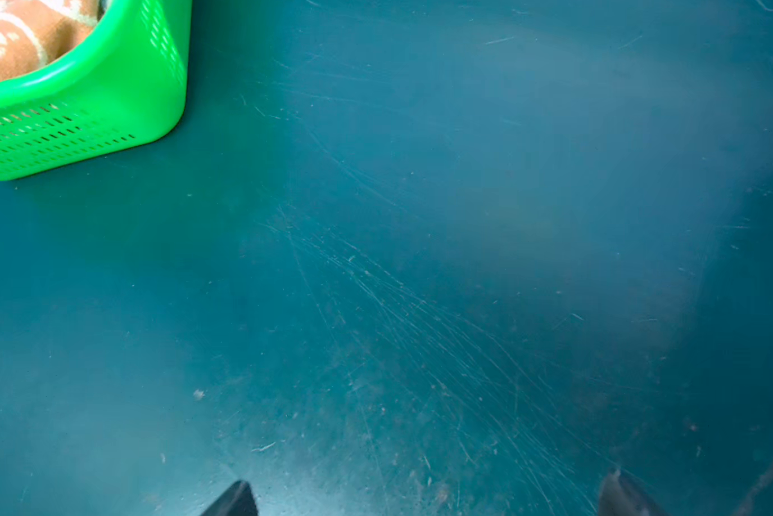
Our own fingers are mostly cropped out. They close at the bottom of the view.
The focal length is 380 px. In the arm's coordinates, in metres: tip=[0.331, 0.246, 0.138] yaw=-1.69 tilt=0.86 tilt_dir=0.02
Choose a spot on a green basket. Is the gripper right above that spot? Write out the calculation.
Green basket: pixel (103, 102)
Where the gripper would land: (442, 474)
Gap right in the picture ≈ -0.228 m
Gap up in the picture ≈ 0.227 m
Picture right, in the arm's axes = (cos(yaw), sin(yaw)) = (cos(-1.69), sin(-1.69)) = (-0.119, -0.993)
Picture up, in the arm's axes = (-sin(yaw), cos(yaw)) = (0.993, -0.119)
Move = gap right × picture right + gap up × picture up = -0.228 × (-0.119, -0.993) + 0.227 × (0.993, -0.119) = (0.253, 0.199) m
Goal = tip + move = (0.331, 0.246) + (0.253, 0.199) = (0.584, 0.445) m
Length of the move = √(0.253² + 0.199²) = 0.322 m
Lined up (within 0.02 m)? 0.322 ≥ 0.02, so no
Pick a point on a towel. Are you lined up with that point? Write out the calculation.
Towel: pixel (9, 22)
Where the gripper would land: (442, 474)
Gap right in the picture ≈ -0.271 m
Gap up in the picture ≈ 0.260 m
Picture right, in the arm's axes = (cos(yaw), sin(yaw)) = (cos(-1.69), sin(-1.69)) = (-0.119, -0.993)
Picture up, in the arm's axes = (-sin(yaw), cos(yaw)) = (0.993, -0.119)
Move = gap right × picture right + gap up × picture up = -0.271 × (-0.119, -0.993) + 0.260 × (0.993, -0.119) = (0.290, 0.238) m
Goal = tip + move = (0.331, 0.246) + (0.290, 0.238) = (0.621, 0.484) m
Length of the move = √(0.290² + 0.238²) = 0.375 m
Lined up (within 0.02 m)? 0.375 ≥ 0.02, so no
